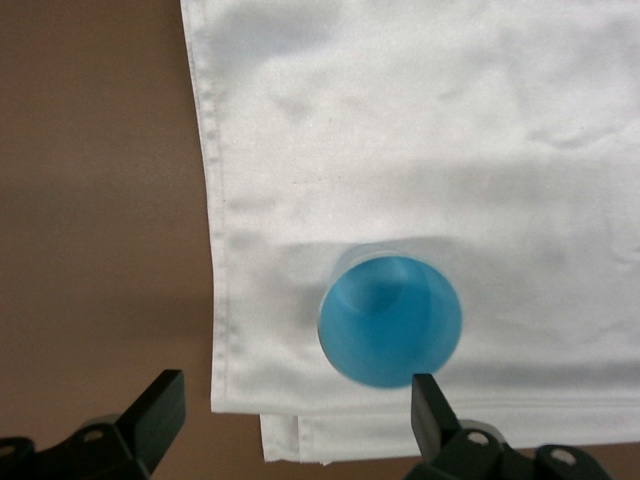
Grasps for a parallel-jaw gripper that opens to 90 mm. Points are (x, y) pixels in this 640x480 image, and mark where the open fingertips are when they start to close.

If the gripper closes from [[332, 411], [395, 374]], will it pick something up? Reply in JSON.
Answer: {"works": false, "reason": "finger_hits_object"}

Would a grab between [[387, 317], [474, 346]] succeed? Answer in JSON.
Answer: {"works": true}

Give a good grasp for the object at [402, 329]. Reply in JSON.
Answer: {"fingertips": [[371, 314], [378, 401]]}

